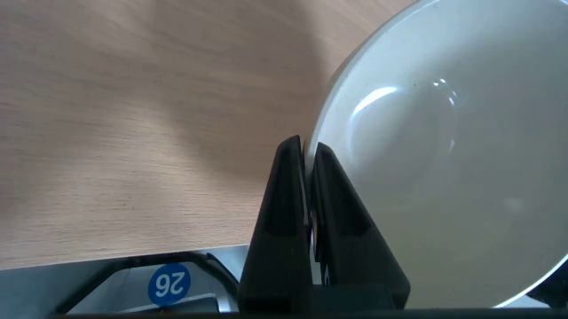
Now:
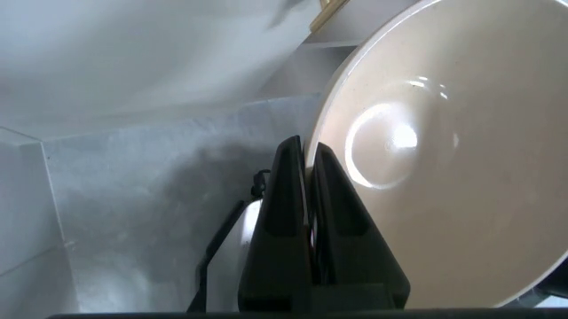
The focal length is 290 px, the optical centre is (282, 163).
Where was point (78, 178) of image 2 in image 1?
out of view
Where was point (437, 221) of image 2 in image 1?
out of view
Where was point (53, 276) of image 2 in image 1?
out of view
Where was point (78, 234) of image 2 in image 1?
out of view
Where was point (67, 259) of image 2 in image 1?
out of view
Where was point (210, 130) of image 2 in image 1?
hidden
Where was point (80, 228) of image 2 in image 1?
out of view
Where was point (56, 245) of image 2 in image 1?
out of view
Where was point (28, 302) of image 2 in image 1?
out of view
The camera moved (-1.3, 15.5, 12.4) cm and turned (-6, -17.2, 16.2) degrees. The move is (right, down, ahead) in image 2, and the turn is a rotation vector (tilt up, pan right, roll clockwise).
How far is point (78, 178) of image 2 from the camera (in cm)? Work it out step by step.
Match in image 1: out of view, so can't triangulate
Estimated depth: about 65.7 cm
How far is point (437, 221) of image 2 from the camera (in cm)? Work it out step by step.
Match in image 1: out of view, so can't triangulate
Estimated depth: about 16.7 cm
